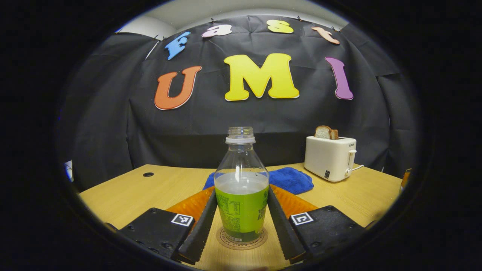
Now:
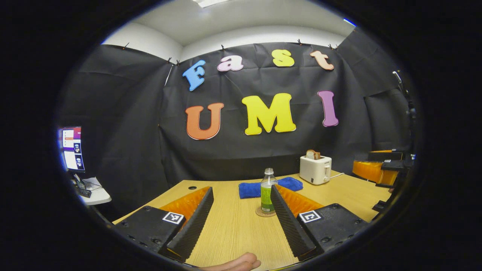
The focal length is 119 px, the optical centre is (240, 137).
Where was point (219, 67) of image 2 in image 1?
[204, 35]
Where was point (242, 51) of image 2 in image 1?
[233, 21]
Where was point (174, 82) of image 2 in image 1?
[155, 55]
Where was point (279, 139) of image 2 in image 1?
[274, 109]
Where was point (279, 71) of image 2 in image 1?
[275, 36]
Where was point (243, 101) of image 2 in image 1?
[226, 60]
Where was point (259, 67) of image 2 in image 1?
[251, 32]
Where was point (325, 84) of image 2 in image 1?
[332, 54]
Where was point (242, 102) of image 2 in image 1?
[224, 62]
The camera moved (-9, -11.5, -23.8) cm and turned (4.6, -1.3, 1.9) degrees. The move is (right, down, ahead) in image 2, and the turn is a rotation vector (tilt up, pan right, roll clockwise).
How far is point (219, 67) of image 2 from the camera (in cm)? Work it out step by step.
Match in image 1: (204, 35)
Lens distortion: too large to triangulate
Depth ~ 79.0 cm
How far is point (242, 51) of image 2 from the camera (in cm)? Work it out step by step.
Match in image 1: (233, 21)
Lens distortion: too large to triangulate
Depth ~ 77.2 cm
